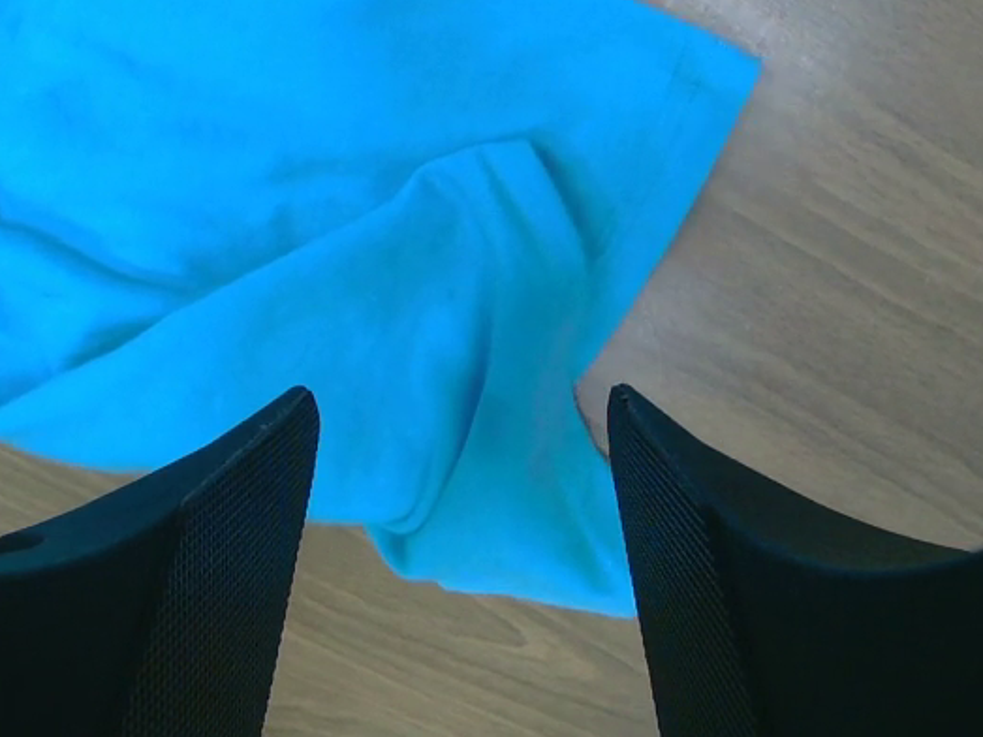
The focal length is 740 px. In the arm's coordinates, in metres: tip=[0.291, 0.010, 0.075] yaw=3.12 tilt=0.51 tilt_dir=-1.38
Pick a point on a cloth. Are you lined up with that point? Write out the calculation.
Cloth: pixel (239, 132)
Going straight down, the gripper lands at: (488, 302)
Offset right in the picture ≈ -0.066 m
Offset up in the picture ≈ 0.045 m
Picture right, in the arm's axes = (cos(yaw), sin(yaw)) = (cos(3.12), sin(3.12)) = (-1.000, 0.022)
Picture up, in the arm's axes = (-sin(yaw), cos(yaw)) = (-0.022, -1.000)
Move = offset right × picture right + offset up × picture up = -0.066 × (-1.000, 0.022) + 0.045 × (-0.022, -1.000) = (0.065, -0.046) m
New position = tip + move = (0.291, 0.010) + (0.065, -0.046) = (0.356, -0.036) m
Length of the move = √(0.065² + (-0.046)²) = 0.080 m
Lined up (within 0.02 m)? 0.080 ≥ 0.02, so no
